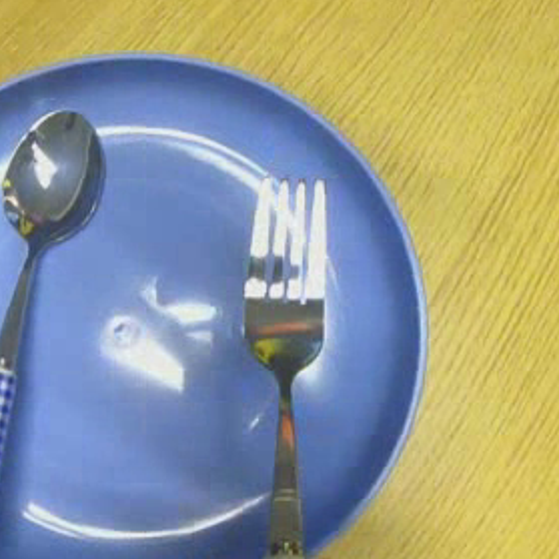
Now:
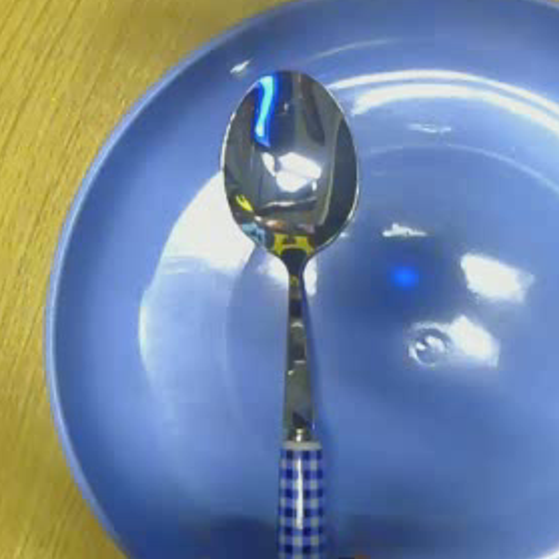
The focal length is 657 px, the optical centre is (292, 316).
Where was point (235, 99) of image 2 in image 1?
[30, 124]
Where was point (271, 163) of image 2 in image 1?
[39, 171]
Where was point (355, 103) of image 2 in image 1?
[119, 144]
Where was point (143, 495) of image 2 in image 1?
out of view
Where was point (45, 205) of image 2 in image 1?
out of view
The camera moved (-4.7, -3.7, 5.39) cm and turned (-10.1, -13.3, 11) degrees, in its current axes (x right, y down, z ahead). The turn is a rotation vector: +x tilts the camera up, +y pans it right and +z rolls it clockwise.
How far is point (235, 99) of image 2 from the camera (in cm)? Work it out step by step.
Same point in image 1: (30, 124)
Lens distortion: too large to triangulate
Depth by eye ≈ 16.1 cm
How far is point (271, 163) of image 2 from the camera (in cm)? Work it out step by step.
Same point in image 1: (39, 171)
Lens distortion: too large to triangulate
Depth by eye ≈ 15.6 cm
